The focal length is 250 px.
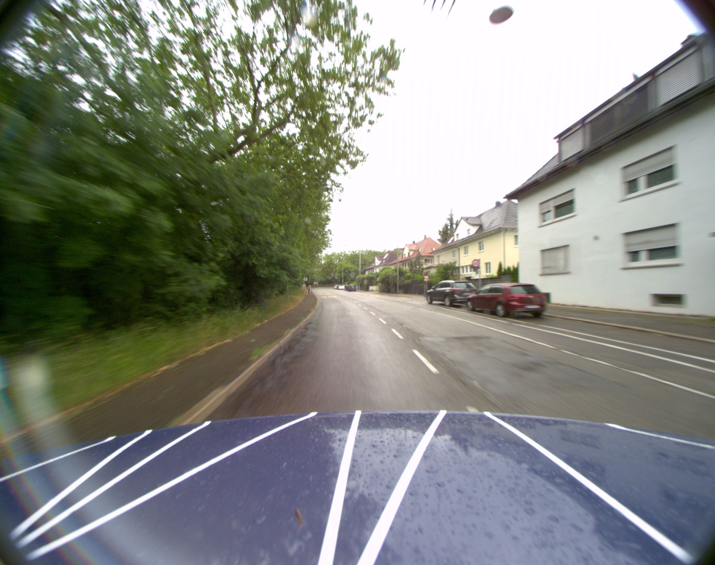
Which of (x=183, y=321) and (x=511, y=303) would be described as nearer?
(x=183, y=321)

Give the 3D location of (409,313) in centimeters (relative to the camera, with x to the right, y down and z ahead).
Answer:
(272, 149, 1341)

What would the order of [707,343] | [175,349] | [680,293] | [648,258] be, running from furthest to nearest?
1. [648,258]
2. [680,293]
3. [707,343]
4. [175,349]

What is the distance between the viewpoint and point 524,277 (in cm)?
1690

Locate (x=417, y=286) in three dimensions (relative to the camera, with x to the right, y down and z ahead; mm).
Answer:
(7241, 113, 31009)

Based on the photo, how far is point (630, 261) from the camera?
10894mm

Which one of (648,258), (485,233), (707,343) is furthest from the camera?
(485,233)

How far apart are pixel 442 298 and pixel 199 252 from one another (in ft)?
45.0

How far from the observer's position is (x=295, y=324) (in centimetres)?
1001

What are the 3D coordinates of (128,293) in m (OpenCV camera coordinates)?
(-5.57, 0.20, 6.08)

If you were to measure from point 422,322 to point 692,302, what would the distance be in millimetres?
9298

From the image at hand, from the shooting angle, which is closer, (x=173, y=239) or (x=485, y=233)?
(x=173, y=239)

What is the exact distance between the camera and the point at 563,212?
1411cm

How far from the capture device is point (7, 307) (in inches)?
177

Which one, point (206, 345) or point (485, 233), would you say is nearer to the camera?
point (206, 345)

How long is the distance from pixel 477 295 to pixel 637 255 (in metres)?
6.52

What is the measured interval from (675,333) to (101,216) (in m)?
13.2

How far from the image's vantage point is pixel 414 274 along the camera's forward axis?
42.9m

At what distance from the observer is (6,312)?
4.46 meters

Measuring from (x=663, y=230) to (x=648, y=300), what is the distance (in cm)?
279

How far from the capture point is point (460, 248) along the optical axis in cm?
3721

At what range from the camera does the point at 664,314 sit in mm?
9621

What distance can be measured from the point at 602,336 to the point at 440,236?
237 ft
